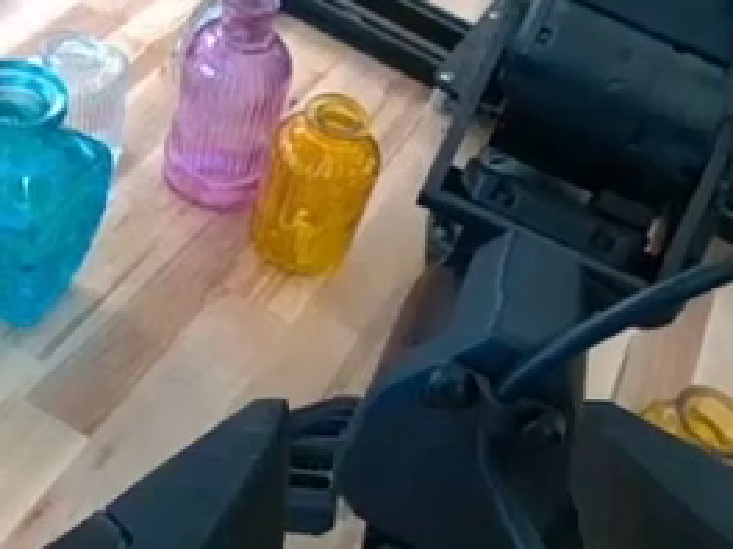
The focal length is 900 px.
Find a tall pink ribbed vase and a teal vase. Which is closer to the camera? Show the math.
Tall pink ribbed vase: at (234, 54), depth ≈ 48.1 cm
Teal vase: at (6, 181), depth ≈ 38.2 cm
Comparison: 38.2 < 48.1
Answer: teal vase
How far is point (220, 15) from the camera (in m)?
0.487
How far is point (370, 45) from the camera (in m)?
0.682
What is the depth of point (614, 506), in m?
0.092
